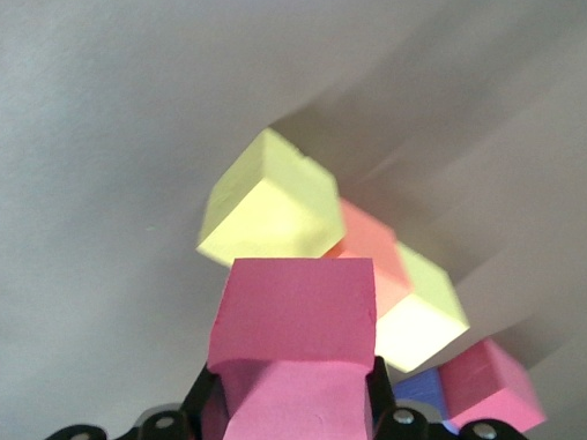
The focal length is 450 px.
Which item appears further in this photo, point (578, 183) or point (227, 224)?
point (578, 183)

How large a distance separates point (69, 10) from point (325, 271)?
190 millimetres

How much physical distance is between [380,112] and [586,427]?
0.51 metres

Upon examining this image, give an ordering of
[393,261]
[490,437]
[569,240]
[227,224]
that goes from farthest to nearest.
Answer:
[569,240], [393,261], [227,224], [490,437]

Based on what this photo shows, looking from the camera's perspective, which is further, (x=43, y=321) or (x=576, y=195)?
(x=43, y=321)

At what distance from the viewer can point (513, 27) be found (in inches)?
9.56

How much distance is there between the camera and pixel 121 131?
0.908ft

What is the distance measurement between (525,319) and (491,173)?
0.574ft

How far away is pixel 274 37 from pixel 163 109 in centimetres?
7.9

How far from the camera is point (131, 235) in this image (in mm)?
325

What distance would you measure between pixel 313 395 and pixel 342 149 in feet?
0.59

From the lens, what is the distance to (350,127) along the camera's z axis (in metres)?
0.28

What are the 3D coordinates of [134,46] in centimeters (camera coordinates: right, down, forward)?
(-8.6, -9.4, 24.7)

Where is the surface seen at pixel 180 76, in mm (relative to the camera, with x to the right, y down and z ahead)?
(-64, -82, 257)

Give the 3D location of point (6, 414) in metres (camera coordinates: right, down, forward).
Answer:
(-0.276, 0.187, 0.451)

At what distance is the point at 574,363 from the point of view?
0.44 metres

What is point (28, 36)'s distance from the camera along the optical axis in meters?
0.24

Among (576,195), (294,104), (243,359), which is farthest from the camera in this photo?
(576,195)

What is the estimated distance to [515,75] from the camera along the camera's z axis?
10.22 inches

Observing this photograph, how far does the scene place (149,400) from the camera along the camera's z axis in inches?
17.75

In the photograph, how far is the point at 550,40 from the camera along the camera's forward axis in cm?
24.7

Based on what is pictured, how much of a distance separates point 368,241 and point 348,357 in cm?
15.5

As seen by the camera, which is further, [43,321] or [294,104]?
[43,321]
